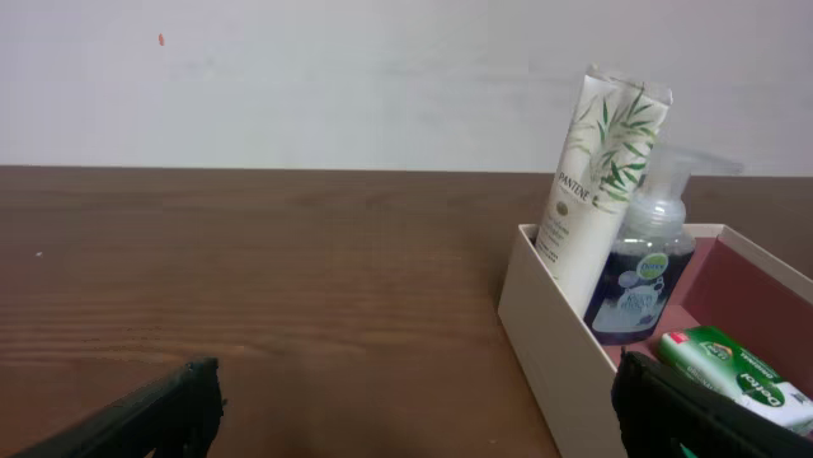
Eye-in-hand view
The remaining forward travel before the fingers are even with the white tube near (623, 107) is seventeen centimetres.
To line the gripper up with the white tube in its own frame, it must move three centimetres up.
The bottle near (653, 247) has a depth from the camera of thirty centimetres.
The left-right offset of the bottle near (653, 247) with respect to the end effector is eighteen centimetres to the right.
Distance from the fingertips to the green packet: thirty-one centimetres.
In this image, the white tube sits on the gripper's right.
